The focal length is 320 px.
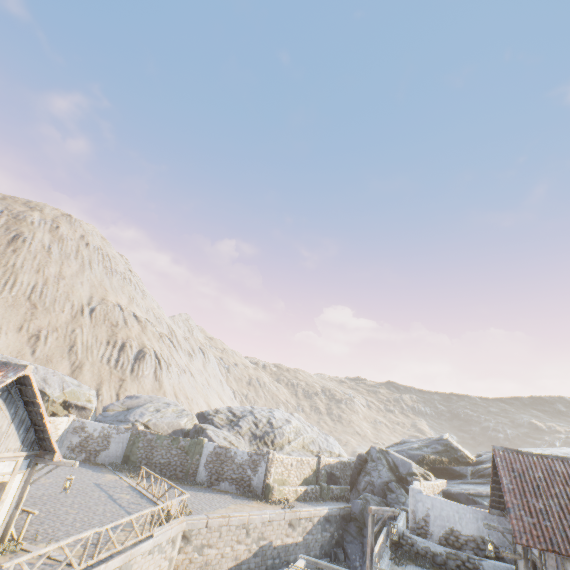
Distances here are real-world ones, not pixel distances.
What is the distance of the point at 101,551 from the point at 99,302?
67.0m

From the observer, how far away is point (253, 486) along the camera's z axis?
25.4m

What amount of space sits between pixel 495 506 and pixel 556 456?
4.40 meters

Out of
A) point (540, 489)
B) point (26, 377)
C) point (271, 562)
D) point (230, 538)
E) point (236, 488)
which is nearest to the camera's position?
point (26, 377)

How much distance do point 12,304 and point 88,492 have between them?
48.3 meters

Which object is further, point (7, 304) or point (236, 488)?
point (7, 304)

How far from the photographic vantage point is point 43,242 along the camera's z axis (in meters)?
72.5

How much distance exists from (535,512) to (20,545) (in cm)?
1917

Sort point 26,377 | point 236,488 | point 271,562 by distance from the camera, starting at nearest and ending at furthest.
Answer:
point 26,377 < point 271,562 < point 236,488

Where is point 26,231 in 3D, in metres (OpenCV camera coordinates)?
(-55.83, -11.73, 71.57)

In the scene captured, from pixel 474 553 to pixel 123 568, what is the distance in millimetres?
16599

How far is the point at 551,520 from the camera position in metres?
11.9

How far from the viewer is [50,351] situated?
51.0 m

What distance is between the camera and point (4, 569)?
11064mm

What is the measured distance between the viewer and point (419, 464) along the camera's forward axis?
1223 inches

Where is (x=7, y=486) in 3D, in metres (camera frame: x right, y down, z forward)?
(-10.00, 7.27, 12.30)

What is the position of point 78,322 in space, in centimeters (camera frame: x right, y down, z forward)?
(-3753, 675, 6047)

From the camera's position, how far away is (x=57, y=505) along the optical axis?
1731 centimetres

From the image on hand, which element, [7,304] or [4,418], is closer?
[4,418]

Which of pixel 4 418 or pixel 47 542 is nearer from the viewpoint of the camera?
pixel 4 418

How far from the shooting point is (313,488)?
90.1 feet

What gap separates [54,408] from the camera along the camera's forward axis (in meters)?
30.2

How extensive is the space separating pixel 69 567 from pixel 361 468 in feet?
82.1
